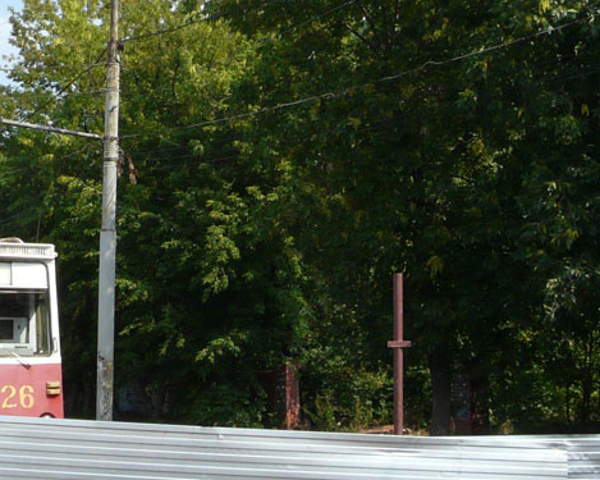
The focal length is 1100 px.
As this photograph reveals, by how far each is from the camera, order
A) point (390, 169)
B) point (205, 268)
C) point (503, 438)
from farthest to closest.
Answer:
point (205, 268) → point (390, 169) → point (503, 438)

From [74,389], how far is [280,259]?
33.5 feet

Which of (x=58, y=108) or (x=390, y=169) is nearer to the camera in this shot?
(x=390, y=169)

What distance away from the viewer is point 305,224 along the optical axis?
2018cm

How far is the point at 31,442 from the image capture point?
9043mm

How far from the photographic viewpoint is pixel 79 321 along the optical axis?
99.0ft

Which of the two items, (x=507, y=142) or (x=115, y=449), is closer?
(x=115, y=449)

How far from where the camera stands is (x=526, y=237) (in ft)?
48.5

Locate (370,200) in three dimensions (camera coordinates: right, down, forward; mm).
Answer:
(1173, -659, 18590)

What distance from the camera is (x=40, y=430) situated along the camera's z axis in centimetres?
904

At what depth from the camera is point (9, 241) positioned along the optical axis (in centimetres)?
1280

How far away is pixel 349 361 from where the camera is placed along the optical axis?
2789cm

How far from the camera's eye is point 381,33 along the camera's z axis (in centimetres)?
1906

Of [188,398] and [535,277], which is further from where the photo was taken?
[188,398]

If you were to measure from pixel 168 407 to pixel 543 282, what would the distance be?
1637 cm

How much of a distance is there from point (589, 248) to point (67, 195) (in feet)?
51.7

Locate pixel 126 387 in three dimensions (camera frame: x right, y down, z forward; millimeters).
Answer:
(-5095, 4306, 31657)

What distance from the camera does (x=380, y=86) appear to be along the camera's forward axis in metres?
18.5

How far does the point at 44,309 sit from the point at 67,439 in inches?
157

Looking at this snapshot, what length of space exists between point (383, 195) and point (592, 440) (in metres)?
9.74

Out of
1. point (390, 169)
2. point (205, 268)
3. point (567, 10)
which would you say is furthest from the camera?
point (205, 268)

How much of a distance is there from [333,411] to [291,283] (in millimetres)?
3970

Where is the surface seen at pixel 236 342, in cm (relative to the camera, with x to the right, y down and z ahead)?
(-155, 247, 2628)
